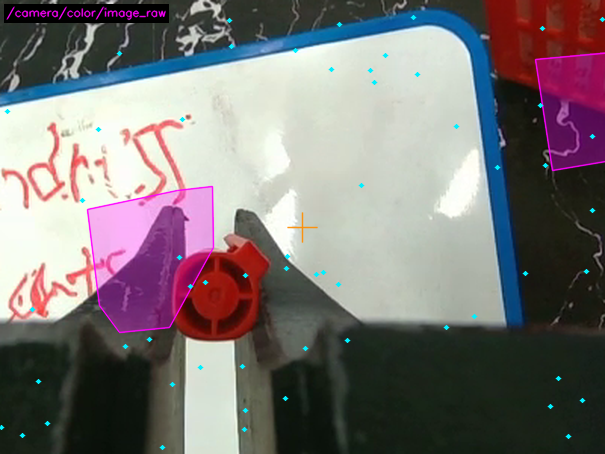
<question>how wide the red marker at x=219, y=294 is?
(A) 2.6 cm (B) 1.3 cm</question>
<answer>B</answer>
